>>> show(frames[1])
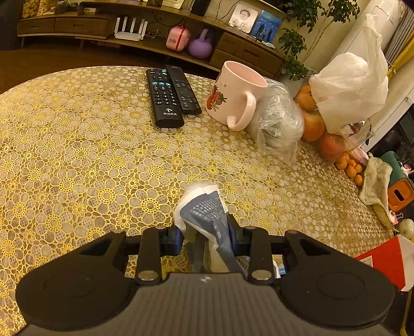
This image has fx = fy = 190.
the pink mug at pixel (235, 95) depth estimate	28.6 cm
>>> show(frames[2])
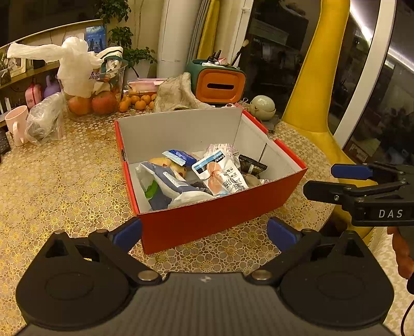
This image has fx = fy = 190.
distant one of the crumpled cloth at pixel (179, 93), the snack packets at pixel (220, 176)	the crumpled cloth
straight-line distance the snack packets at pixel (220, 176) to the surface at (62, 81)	49.9 cm
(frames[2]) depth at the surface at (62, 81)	38.6 cm
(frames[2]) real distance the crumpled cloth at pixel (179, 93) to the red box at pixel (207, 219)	49.5 cm
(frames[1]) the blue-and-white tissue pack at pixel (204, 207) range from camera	12.2 cm
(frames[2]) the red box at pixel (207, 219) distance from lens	25.3 cm
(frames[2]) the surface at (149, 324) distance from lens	3.8 cm
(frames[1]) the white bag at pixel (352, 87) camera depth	25.4 cm
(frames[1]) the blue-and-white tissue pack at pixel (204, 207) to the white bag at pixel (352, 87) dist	34.9 cm
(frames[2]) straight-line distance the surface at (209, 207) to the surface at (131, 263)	16.6 cm
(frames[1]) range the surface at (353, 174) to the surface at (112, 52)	175.3 cm
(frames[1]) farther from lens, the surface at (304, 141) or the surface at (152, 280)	the surface at (304, 141)
